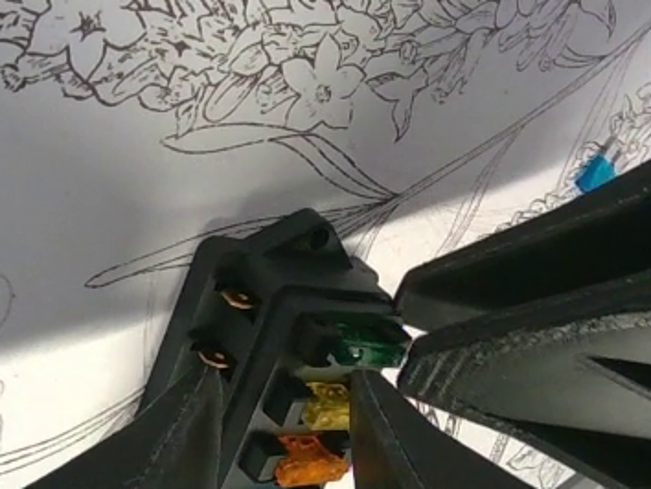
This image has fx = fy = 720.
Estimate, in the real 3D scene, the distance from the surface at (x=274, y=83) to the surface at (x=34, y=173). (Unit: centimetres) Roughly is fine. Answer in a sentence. Taking depth into account, the surface at (x=274, y=83) and the surface at (x=34, y=173) are 5 cm apart.
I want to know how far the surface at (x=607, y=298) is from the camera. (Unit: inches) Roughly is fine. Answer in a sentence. From the viewpoint of this photo, the surface at (x=607, y=298) is 5 in away.
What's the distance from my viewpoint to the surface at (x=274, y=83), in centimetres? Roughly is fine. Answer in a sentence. Relative to the camera, the surface at (x=274, y=83) sits at a depth of 15 cm.
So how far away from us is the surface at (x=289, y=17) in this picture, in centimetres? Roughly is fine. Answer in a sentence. In camera coordinates, the surface at (x=289, y=17) has a depth of 15 cm.
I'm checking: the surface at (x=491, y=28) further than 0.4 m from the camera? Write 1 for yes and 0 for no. 0
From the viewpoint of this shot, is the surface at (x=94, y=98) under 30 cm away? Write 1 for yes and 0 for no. 1
